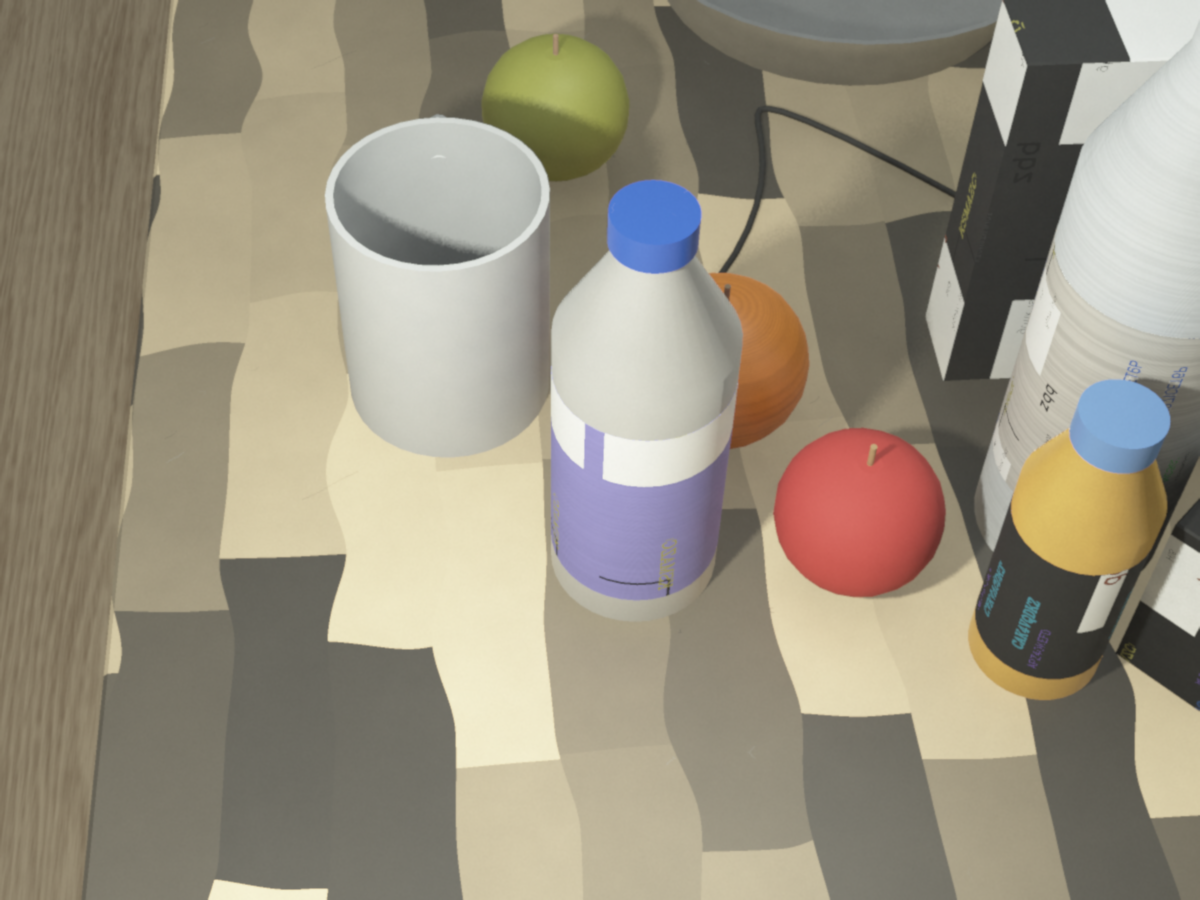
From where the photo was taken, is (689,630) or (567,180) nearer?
(689,630)

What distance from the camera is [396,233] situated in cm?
74.7

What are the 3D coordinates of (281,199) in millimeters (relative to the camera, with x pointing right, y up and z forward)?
(-151, 119, 838)

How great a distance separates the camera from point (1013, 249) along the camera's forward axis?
0.71 metres

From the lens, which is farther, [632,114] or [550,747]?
[632,114]

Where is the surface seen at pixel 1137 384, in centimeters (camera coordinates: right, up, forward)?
(18.0, 2.2, 59.0)

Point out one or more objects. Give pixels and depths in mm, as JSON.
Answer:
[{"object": "bottle", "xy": [1073, 544], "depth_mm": 600}]

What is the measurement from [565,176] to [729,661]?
0.865 ft

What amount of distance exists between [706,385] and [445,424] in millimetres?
165

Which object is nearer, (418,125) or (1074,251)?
(1074,251)

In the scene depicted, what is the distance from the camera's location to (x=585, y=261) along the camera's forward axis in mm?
817

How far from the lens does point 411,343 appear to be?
689 mm

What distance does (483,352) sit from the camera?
0.70m

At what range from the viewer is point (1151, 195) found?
56.0 cm

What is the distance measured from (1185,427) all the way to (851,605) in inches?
5.79

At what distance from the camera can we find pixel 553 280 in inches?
31.84

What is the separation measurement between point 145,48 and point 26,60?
0.13 metres

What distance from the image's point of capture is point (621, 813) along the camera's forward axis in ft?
2.10
